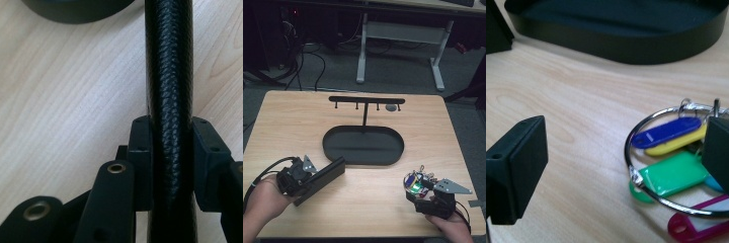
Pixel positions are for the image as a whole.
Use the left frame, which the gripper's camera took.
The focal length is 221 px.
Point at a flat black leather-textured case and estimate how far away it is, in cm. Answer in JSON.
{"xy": [169, 101], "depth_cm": 9.3}
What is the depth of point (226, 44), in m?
0.179
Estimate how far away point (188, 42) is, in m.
0.097
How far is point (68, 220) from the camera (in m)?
0.062
